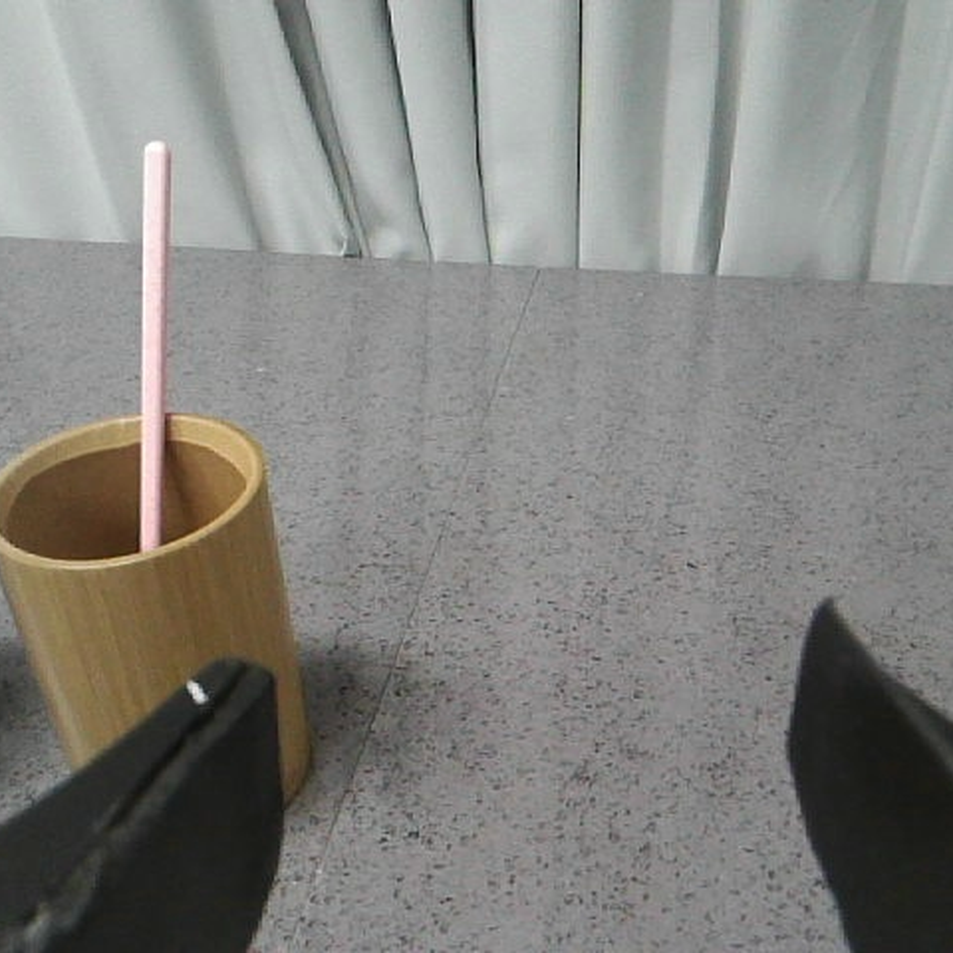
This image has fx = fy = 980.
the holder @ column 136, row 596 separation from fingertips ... 0.191 m
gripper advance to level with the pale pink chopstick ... 0.206 m
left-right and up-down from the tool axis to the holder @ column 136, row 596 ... 0.108 m to the left and 0.063 m down
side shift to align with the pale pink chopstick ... 0.118 m to the left
